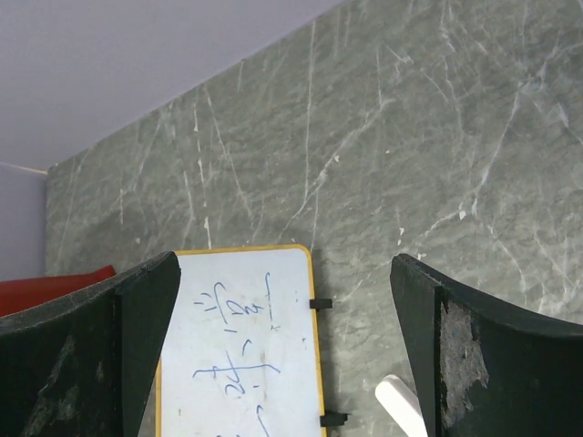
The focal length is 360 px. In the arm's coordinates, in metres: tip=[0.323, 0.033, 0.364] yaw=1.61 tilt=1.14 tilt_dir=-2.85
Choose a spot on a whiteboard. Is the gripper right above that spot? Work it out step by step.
Whiteboard: at (240, 372)
Where the gripper would land: (426, 277)
Offset right in the image ≈ -0.225 m
Offset up in the image ≈ -0.124 m
Image right, in the arm's axes = (cos(yaw), sin(yaw)) = (cos(1.61), sin(1.61)) = (-0.039, 0.999)
Image up, in the arm's axes = (-sin(yaw), cos(yaw)) = (-0.999, -0.039)
Move = offset right × image right + offset up × image up = -0.225 × (-0.039, 0.999) + (-0.124) × (-0.999, -0.039) = (0.133, -0.220) m
New position = tip + move = (0.323, 0.033) + (0.133, -0.220) = (0.456, -0.187) m
Length of the move = √(0.133² + (-0.220)²) = 0.257 m
Lined up (within 0.02 m)? 0.257 ≥ 0.02, so no
